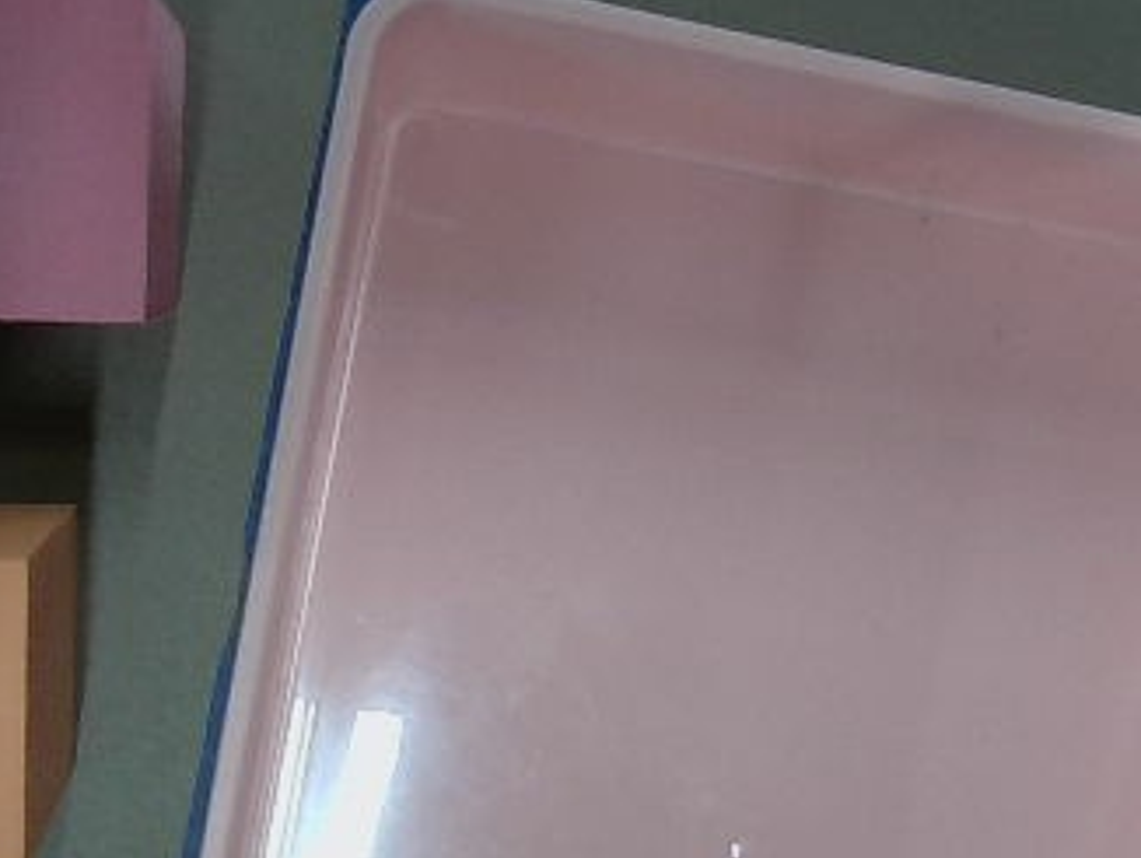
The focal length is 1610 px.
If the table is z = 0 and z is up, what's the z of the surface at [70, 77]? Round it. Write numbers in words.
Six centimetres.

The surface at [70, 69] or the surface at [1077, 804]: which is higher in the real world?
The surface at [70, 69].

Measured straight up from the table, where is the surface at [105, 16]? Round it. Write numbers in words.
Six centimetres.

